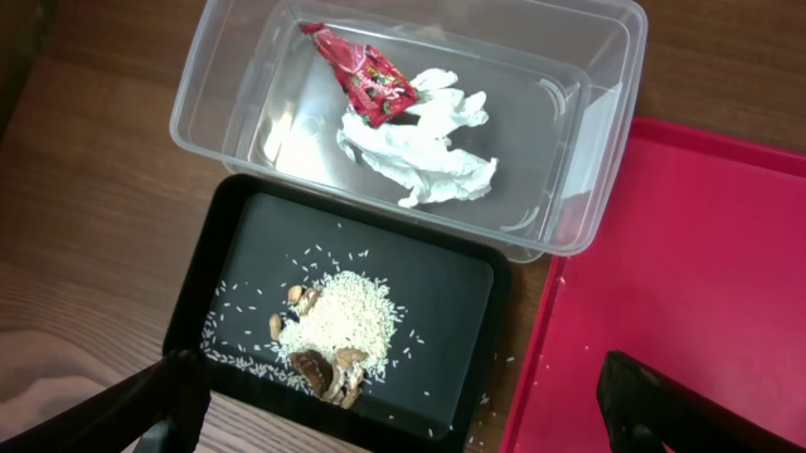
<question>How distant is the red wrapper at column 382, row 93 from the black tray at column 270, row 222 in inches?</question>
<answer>6</answer>
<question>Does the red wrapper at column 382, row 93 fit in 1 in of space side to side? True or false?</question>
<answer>false</answer>
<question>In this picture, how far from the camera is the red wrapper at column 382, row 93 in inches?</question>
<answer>14</answer>
